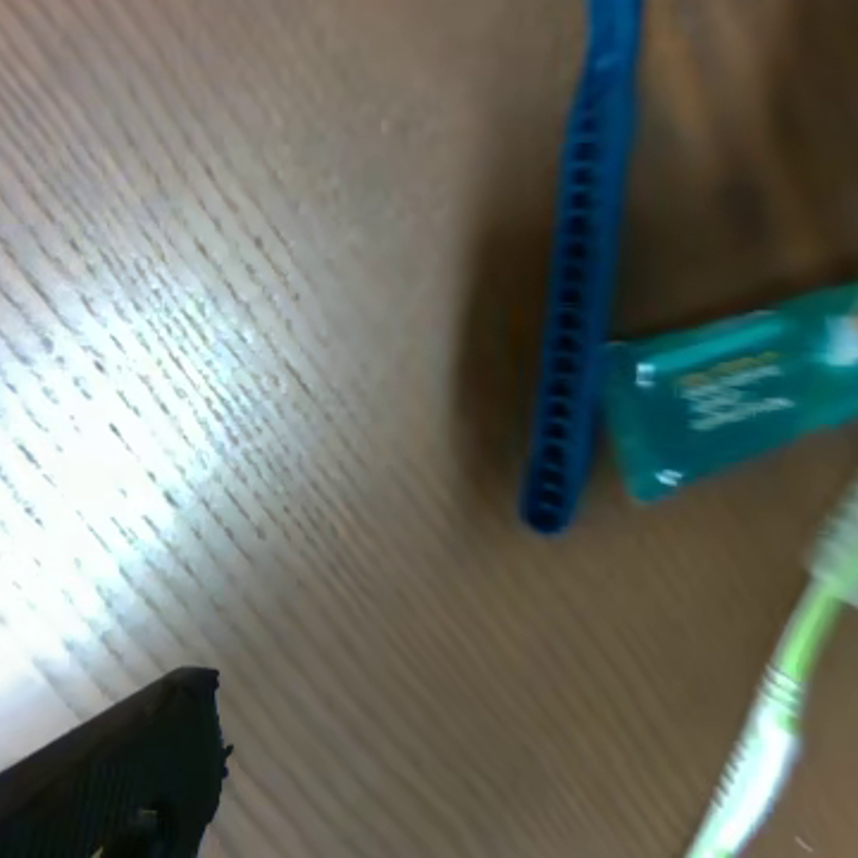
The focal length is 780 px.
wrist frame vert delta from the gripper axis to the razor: Up: 3.4 centimetres.
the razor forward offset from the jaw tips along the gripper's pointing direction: 7.9 centimetres.
